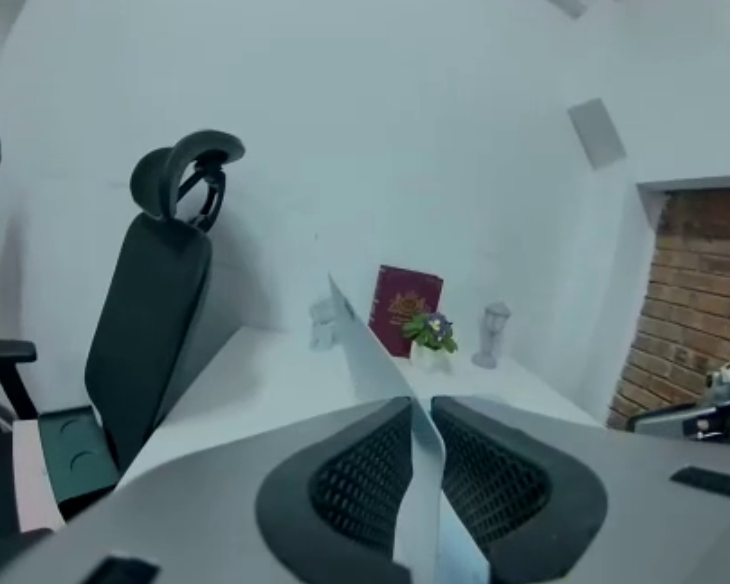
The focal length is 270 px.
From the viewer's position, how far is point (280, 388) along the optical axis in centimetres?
47.6

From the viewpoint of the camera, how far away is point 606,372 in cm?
67.9

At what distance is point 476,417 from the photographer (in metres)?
0.082

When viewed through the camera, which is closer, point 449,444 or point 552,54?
point 449,444

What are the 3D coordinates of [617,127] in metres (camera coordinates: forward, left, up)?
(0.516, -0.748, 0.498)

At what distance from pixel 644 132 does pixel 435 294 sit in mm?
879

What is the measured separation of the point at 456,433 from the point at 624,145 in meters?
1.006

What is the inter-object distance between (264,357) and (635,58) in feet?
4.923

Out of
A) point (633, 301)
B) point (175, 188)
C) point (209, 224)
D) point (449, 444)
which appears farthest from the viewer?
point (633, 301)

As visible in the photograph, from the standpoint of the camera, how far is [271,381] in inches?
19.27

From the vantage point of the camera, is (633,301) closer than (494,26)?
No

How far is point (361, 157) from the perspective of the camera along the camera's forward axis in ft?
2.049

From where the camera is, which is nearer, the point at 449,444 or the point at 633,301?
the point at 449,444

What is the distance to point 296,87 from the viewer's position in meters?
0.568

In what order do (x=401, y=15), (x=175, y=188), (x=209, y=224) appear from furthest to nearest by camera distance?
(x=401, y=15) → (x=209, y=224) → (x=175, y=188)

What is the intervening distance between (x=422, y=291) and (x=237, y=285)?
459mm

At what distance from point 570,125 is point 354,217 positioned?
79.2cm

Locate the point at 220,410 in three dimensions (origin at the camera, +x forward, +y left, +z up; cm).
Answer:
(38.4, 21.8, -17.7)

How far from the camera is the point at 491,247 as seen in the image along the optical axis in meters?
0.711

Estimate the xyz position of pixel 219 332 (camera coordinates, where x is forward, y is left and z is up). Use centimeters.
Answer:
(68.6, 37.8, -10.7)

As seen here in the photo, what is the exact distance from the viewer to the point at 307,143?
60.5cm

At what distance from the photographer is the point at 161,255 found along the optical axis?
36.9 cm

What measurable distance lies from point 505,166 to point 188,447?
35.69 inches
